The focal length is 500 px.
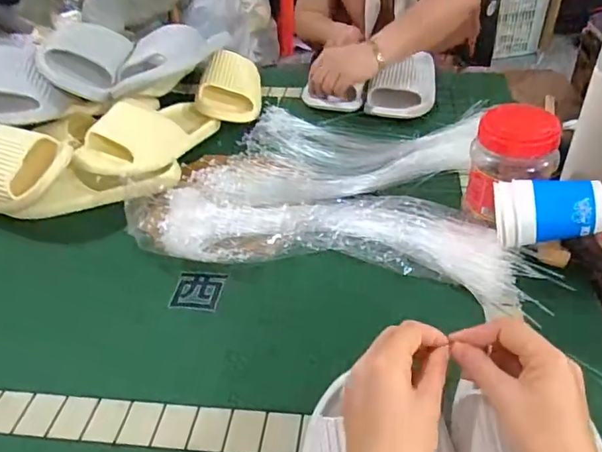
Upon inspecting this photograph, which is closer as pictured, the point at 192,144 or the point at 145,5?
the point at 192,144

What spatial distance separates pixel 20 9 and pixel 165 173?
3.476 ft

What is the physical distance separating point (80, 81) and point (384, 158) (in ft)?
1.51

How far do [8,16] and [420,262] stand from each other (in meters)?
1.41

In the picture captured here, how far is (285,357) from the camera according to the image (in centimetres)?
63.2

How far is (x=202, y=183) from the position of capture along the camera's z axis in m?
0.68

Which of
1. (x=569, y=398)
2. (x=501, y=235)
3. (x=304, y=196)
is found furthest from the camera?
(x=304, y=196)

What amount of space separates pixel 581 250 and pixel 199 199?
0.45 metres

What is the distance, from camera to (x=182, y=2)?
1551 millimetres

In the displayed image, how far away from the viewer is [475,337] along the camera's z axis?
1.202 feet

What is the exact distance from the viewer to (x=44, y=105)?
725 mm

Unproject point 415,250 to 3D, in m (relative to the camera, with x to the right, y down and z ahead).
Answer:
(0.127, 0.027, 0.548)

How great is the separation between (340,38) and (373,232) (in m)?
0.54

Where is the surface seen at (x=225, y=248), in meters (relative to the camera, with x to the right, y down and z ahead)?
(-0.086, 0.026, 0.578)

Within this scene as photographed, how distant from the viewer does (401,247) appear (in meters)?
0.56

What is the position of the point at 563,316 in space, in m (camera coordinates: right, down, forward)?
(0.269, 0.092, 0.495)

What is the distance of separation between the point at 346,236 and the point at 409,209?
7.9 cm

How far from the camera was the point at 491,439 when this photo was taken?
345 mm

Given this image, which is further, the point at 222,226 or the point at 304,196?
the point at 304,196

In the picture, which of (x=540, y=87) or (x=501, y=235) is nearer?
(x=501, y=235)

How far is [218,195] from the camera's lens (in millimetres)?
670

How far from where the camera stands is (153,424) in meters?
0.45

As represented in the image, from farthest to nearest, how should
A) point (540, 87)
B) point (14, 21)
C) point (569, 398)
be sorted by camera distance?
point (14, 21) > point (540, 87) > point (569, 398)
